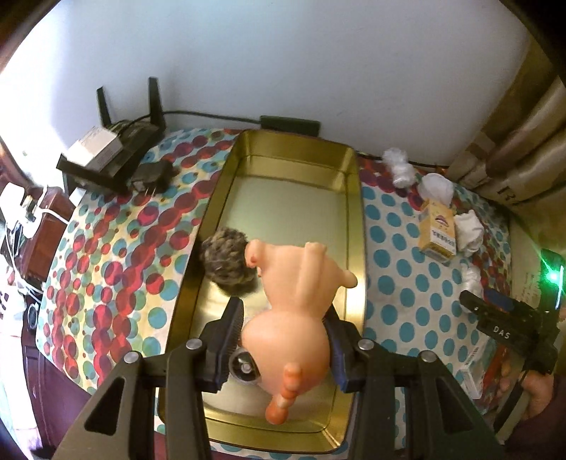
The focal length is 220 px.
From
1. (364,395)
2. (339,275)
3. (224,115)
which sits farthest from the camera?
(224,115)

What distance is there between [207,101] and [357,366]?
1.281 feet

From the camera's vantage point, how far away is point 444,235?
0.231 m

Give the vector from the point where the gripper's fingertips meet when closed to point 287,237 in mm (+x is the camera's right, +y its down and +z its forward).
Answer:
(10, -42, 112)

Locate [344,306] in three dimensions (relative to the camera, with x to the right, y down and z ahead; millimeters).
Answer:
(67, 65, 210)

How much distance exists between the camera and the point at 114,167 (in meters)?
0.239

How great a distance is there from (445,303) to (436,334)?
46mm

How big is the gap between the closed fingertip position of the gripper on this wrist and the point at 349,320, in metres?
0.094

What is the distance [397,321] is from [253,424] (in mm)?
190

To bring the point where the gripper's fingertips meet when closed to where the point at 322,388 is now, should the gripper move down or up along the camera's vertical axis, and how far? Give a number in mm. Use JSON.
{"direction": "down", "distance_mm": 106}

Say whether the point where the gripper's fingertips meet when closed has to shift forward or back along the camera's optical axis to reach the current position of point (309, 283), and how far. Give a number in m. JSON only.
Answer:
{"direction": "back", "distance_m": 0.043}

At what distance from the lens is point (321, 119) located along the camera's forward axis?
1.003 feet

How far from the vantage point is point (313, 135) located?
0.330 m

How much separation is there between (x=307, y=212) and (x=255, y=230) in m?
0.066

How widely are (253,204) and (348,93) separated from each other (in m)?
0.224

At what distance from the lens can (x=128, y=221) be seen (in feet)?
0.793

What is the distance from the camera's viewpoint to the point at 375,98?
0.250 meters

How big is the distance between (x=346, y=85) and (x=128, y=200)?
36.1 centimetres

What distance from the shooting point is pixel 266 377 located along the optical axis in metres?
0.073

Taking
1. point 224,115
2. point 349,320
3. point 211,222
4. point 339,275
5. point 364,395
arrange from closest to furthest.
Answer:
point 364,395, point 339,275, point 349,320, point 211,222, point 224,115

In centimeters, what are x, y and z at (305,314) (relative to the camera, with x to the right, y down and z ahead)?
(1.1, 2.9, 8.4)

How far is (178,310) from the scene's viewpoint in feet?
0.511

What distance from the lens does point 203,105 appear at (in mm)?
297

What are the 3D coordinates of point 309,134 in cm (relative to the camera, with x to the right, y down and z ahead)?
(5.1, -18.3, 33.0)

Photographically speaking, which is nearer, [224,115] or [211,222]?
[211,222]

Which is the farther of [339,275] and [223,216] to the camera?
[223,216]
